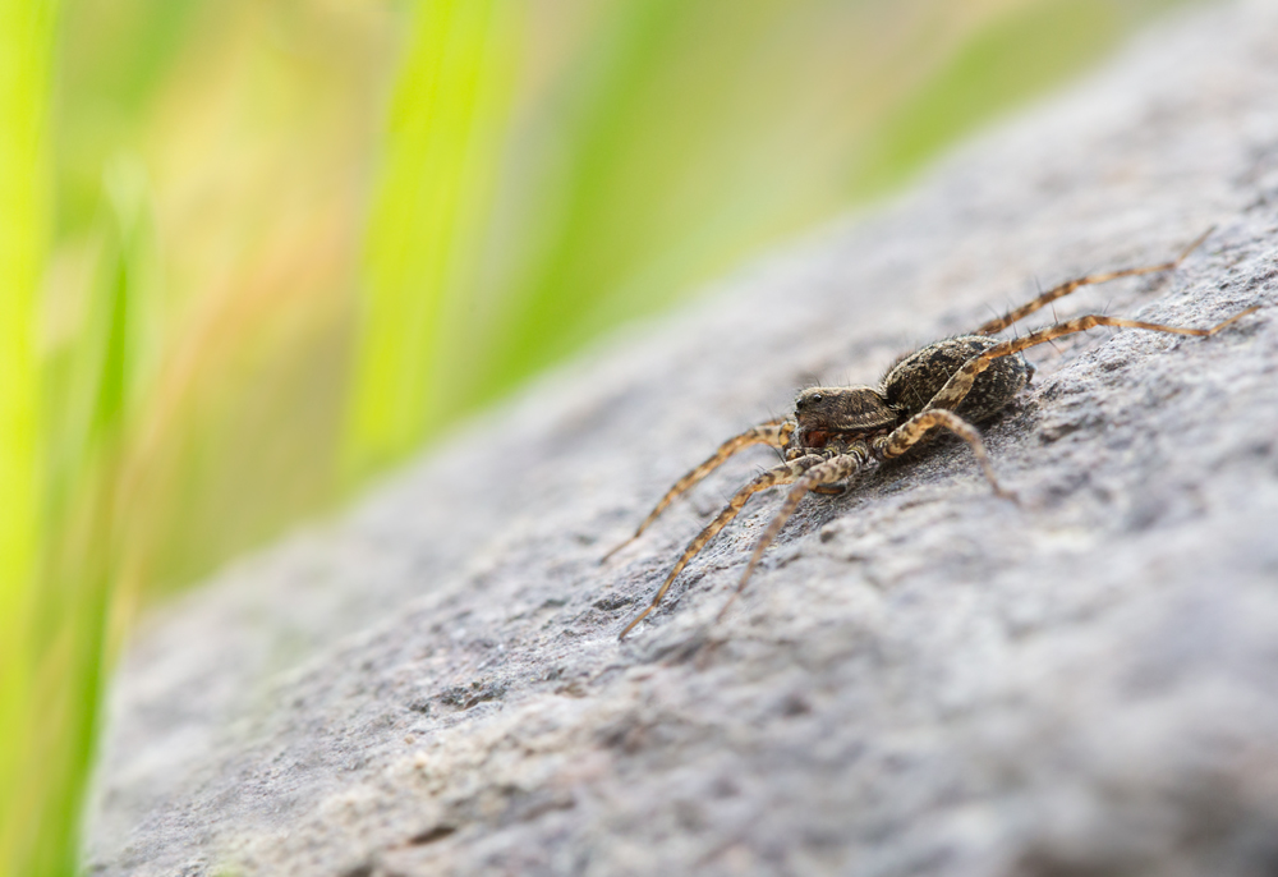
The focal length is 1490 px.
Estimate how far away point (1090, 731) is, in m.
0.03
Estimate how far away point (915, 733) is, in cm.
2.9
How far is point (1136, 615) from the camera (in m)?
0.03
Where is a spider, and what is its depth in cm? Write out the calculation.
Location: (891, 418)
Opposite edges: (600, 561), (1208, 234)
Apparent size = sqrt((1208 - 600)**2 + (561 - 234)**2) = 690 px
True size ~ 1.9 cm
Distance from the camera = focal length * true size / apparent size = 1490 * 1.9 / 690 = 4.1 cm
